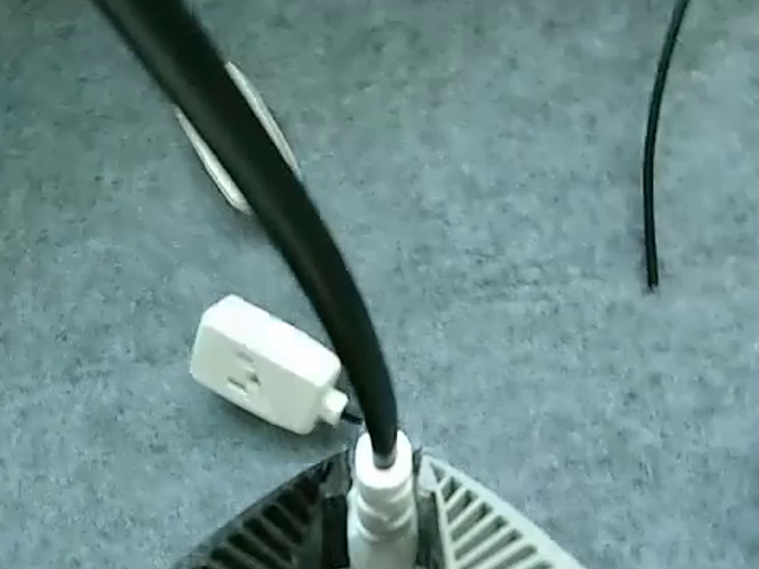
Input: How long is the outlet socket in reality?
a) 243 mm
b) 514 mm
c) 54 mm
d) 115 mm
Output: c
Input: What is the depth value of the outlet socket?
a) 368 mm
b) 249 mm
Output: b
